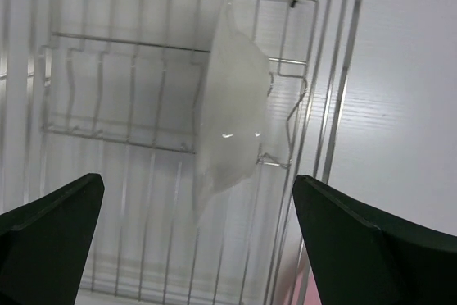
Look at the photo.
Q: Which direction and how far sideways to align the fingertips with the white plate near (232,122)? Report lengths in centimetres. A rough figure will do. Reply in plain English.
A: The lateral offset of the white plate near (232,122) from the gripper fingertips is 2 centimetres to the right.
Q: Tell me whether the jaws would still fall short of the white plate near (232,122) once pushed 3 centimetres along their axis. (Y/N)
A: Y
